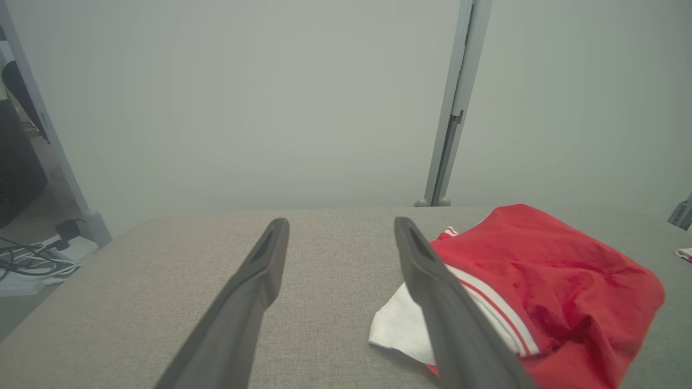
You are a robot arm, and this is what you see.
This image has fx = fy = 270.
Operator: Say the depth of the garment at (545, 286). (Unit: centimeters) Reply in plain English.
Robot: The depth of the garment at (545, 286) is 22.3 centimeters.
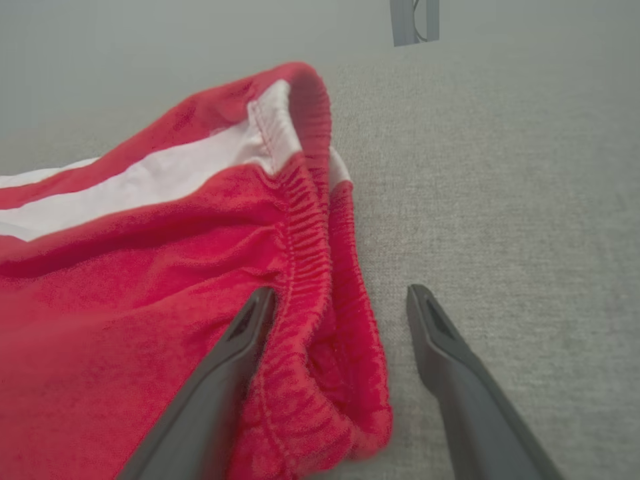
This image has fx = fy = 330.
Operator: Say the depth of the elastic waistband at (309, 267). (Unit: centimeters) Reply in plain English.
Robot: The depth of the elastic waistband at (309, 267) is 10.0 centimeters.
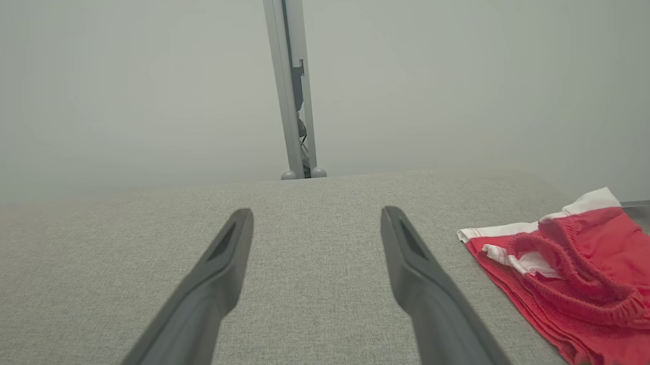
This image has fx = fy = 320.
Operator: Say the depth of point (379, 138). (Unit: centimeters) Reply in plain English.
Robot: The depth of point (379, 138) is 75.7 centimeters.
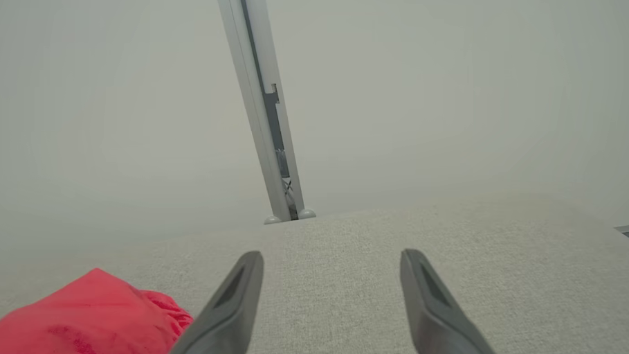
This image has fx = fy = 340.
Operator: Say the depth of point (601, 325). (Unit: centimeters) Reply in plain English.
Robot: The depth of point (601, 325) is 21.1 centimeters.
